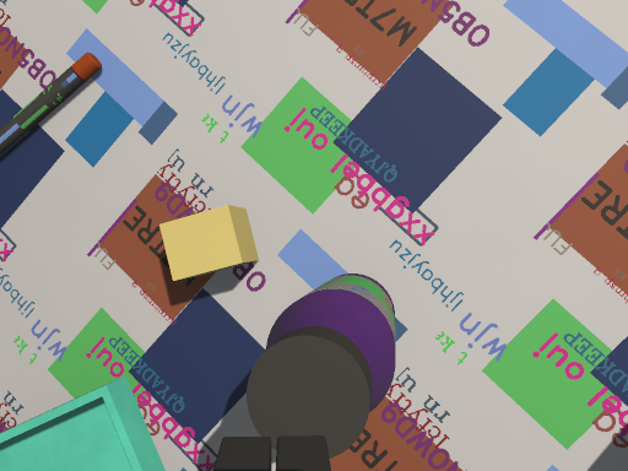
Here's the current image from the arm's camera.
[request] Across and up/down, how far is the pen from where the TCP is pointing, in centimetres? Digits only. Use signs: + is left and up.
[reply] (12.9, 4.3)
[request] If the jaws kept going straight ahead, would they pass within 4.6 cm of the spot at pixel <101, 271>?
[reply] No
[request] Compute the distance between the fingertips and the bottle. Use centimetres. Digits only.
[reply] 2.9
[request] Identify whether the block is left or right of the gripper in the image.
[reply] left
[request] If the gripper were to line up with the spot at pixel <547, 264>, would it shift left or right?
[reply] right
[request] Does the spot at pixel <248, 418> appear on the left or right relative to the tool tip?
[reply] left
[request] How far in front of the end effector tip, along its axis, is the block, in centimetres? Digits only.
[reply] 14.5
